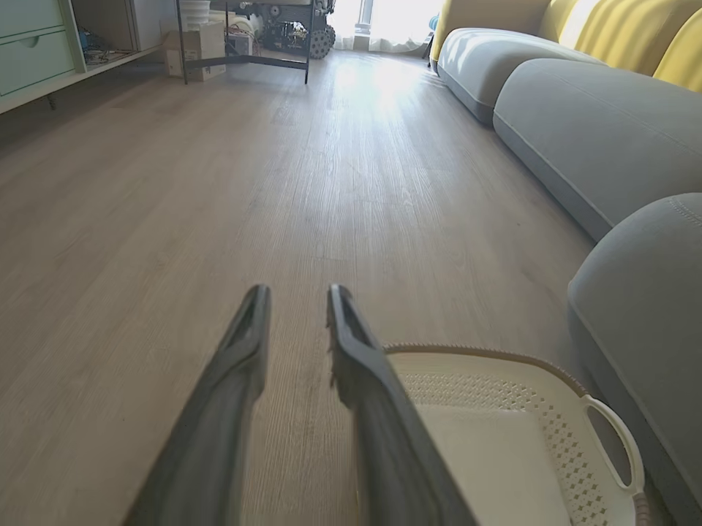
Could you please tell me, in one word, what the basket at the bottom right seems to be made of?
Plastic

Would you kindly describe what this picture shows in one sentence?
A gripper's two fingers reach out over a wood-look floor in a bright room, with a pale basket beside a grey and yellow sofa on the right and furniture along the left and far end.

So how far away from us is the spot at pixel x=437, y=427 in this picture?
The camera is 51.5 cm from the spot at pixel x=437, y=427.

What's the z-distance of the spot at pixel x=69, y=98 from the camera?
I'd estimate 156.5 cm.

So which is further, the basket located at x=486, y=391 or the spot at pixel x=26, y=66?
The spot at pixel x=26, y=66.

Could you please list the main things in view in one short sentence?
I can see two gripper fingers, a basket, a sofa, a cabinet with drawers, a cardboard box, a dark-framed stand and a wheeled or tracked machine.

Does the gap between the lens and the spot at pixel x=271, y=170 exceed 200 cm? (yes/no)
no

